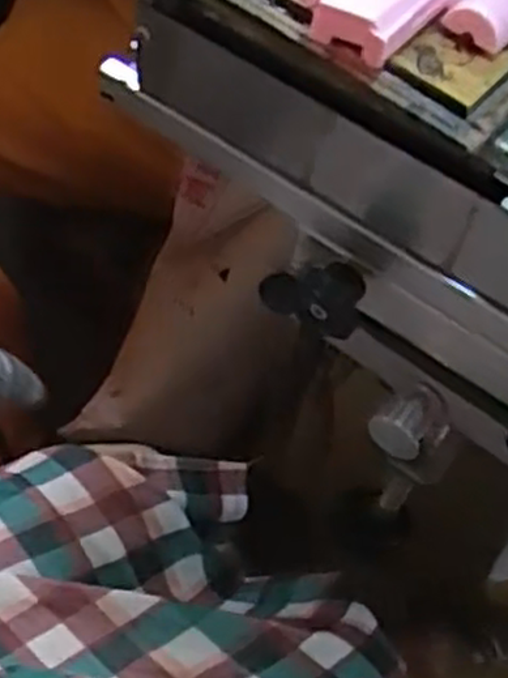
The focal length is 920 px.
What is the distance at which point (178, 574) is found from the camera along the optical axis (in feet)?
1.709

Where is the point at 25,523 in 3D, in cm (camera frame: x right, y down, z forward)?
(-12.2, 9.8, 48.2)

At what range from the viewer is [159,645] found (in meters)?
0.450

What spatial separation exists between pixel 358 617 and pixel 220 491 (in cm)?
10.7

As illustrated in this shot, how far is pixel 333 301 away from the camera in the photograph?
1.140 ft

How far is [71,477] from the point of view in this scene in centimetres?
50.1

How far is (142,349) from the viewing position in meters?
0.868

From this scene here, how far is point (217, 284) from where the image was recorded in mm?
796

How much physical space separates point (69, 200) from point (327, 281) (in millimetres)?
786

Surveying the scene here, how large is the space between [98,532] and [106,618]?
50 mm

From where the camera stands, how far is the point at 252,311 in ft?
2.543

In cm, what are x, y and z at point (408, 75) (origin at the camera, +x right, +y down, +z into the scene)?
(4.7, -8.1, 28.9)

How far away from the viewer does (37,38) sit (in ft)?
3.170

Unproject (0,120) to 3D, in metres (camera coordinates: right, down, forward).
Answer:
(-0.274, -0.235, 0.983)

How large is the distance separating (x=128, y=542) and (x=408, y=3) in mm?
323

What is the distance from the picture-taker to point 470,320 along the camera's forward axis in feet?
1.185
